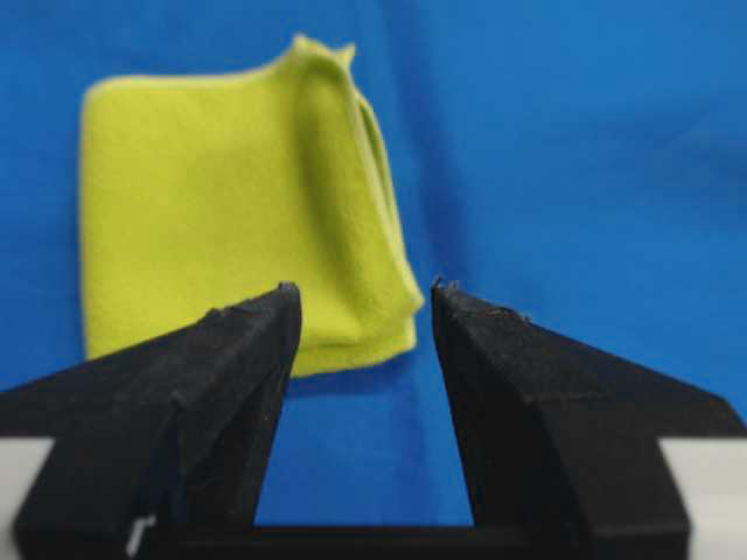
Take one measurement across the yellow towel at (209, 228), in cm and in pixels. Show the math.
Actual size ~ 13.5 cm
Edge pixels: (82, 257), (392, 187)
Size in the image = sqrt((392 - 82)**2 + (257 - 187)**2) = 318 px
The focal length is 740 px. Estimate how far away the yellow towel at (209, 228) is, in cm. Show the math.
Distance = focal length * actual size / size in the image = 740 * 13.5 / 318 = 31.4 cm
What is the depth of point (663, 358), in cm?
29.3
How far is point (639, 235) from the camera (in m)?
0.314
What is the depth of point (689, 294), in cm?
30.3
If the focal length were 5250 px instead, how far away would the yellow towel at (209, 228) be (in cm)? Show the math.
Distance = focal length * actual size / size in the image = 5250 * 13.5 / 318 = 222.9 cm
